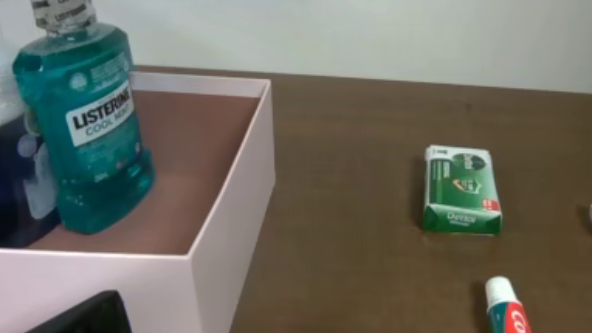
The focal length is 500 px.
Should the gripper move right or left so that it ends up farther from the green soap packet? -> Left
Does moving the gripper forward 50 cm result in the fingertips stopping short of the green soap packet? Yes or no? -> No
